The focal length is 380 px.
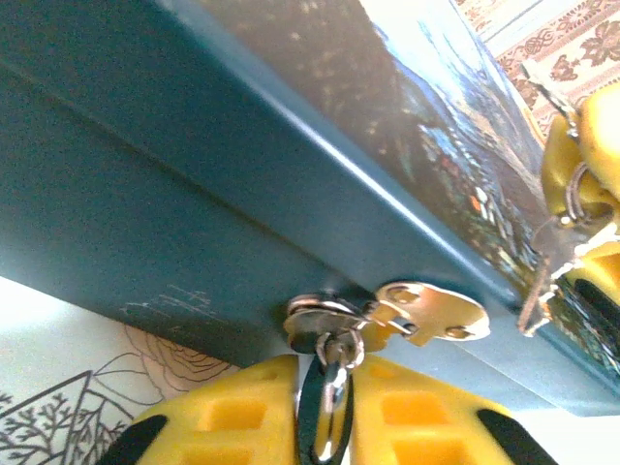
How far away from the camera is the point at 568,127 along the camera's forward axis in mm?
66

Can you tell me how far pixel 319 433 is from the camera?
69 mm

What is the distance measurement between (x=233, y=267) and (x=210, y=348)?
1.58 inches

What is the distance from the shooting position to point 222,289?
0.074 metres

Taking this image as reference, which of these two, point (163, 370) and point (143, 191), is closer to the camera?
point (143, 191)

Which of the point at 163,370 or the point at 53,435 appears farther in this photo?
the point at 163,370

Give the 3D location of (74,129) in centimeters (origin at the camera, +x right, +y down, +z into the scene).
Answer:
(-2.9, -1.3, 4.6)

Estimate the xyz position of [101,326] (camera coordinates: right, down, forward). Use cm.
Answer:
(-4.7, 2.1, 8.2)

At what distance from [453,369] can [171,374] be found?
0.073 metres

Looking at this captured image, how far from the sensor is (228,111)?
0.039m

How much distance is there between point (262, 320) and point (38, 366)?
43 millimetres

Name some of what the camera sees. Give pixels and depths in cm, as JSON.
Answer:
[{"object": "silver latch", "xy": [431, 312], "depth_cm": 6.5}, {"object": "padlock", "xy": [315, 415], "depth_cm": 7.1}, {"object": "blue painted box", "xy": [194, 194], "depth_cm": 5.2}]

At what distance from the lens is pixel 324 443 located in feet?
0.226

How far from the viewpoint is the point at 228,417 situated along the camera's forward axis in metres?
0.072

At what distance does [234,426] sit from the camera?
0.071 m

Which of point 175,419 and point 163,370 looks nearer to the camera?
point 175,419

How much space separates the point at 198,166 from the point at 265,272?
1.12 inches

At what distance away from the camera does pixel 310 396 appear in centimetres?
7.4
